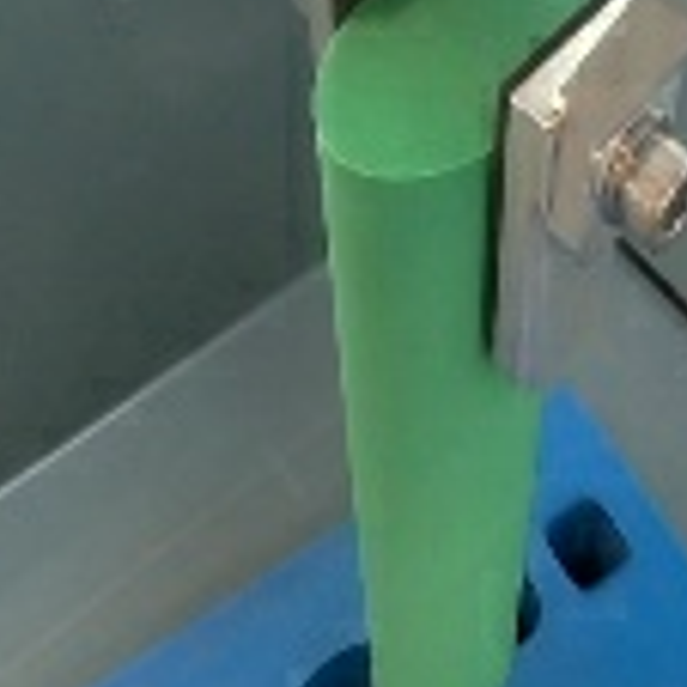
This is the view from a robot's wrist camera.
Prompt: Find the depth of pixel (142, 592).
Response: About 34.0 cm

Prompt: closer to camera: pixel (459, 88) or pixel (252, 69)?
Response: Pixel (459, 88)

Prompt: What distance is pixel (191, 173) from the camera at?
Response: About 37.3 cm

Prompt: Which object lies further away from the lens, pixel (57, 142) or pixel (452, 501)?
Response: Pixel (57, 142)

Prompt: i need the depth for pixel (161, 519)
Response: About 35.6 cm

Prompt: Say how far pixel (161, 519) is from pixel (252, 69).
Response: About 13.3 cm

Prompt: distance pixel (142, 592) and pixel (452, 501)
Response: About 20.6 cm

